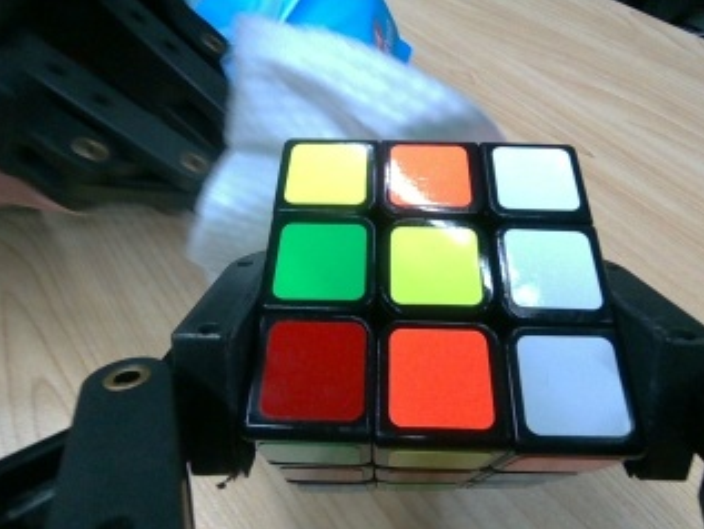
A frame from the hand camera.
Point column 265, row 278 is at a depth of 8.1 cm.
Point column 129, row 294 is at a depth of 20.7 cm.
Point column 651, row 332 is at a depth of 6.7 cm.
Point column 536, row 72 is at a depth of 32.0 cm.
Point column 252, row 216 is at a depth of 12.0 cm.
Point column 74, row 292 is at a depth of 20.7 cm.
